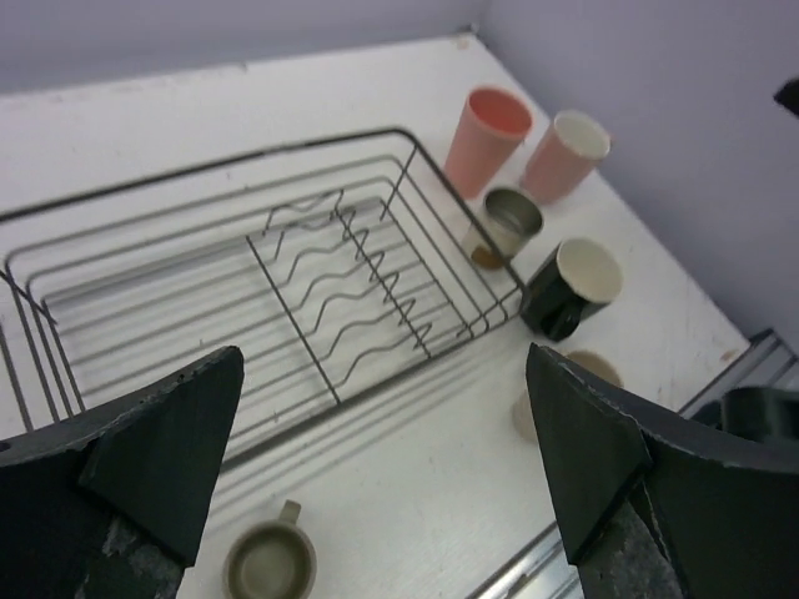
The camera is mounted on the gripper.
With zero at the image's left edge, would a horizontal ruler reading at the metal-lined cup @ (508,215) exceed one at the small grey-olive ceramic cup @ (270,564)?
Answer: yes
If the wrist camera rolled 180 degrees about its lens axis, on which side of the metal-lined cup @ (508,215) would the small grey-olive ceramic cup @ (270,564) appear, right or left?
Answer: right
